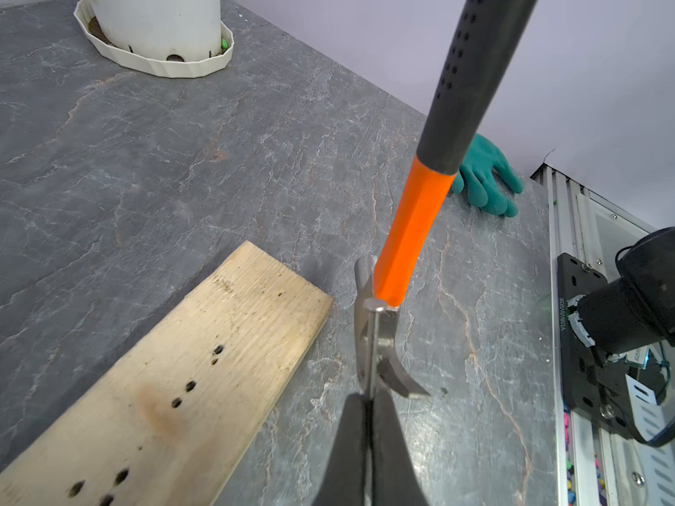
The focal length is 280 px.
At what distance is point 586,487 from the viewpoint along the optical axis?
0.217 meters

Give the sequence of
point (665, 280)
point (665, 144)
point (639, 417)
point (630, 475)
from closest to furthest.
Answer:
point (665, 280), point (630, 475), point (639, 417), point (665, 144)

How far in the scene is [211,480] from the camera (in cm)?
14.3

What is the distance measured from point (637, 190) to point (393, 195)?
0.475 meters

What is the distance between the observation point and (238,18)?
18.90 inches

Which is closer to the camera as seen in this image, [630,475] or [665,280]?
[665,280]

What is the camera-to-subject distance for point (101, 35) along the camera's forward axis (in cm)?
33.8

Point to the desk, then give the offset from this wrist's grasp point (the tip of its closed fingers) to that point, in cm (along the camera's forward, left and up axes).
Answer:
[84,153], offset (17.6, 23.2, 13.2)

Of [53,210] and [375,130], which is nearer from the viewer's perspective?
[53,210]

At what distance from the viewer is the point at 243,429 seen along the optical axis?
0.515ft

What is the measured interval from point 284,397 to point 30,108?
337mm

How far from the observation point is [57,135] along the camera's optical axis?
0.904ft

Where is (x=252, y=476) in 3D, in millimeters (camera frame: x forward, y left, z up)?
(179, 50, -127)

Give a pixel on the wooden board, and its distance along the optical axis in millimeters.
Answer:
(171, 384), 161 millimeters

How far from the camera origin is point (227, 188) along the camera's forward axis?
289 mm

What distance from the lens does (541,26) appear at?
0.380 m

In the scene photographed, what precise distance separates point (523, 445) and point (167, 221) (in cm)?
34.5

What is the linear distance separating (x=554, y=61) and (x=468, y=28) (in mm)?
496

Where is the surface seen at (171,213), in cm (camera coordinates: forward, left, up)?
(26.0, 14.3, 3.2)
